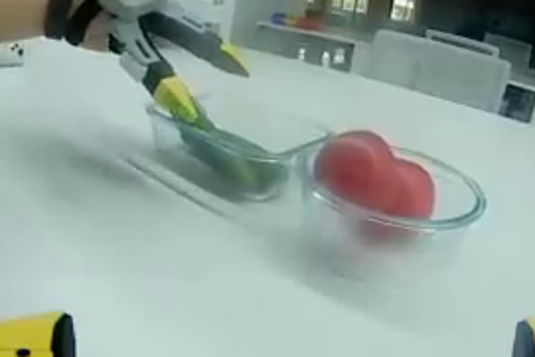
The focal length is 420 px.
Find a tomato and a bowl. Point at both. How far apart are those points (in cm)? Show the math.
Tomato: at (356, 162), depth ≈ 30.3 cm
Bowl: at (364, 241), depth ≈ 32.9 cm
Gap in the image plane ≈ 7.0 cm
Depth gap = 32.9 - 30.3 = 2.6 cm
Distance = √(gap in the image plane² + depth gap²) = √(7.0² + 2.6²) = 7.5 cm
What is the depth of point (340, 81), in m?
1.116
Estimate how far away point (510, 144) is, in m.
0.773
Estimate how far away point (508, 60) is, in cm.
329.6
